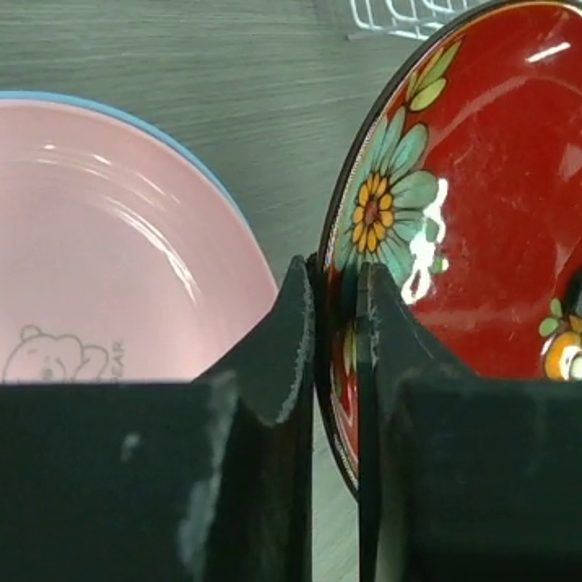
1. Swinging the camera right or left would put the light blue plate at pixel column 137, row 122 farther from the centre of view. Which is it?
Right.
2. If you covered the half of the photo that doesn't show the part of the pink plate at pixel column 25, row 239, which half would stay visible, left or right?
Left.
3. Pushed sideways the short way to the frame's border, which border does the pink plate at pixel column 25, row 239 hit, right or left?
Left.
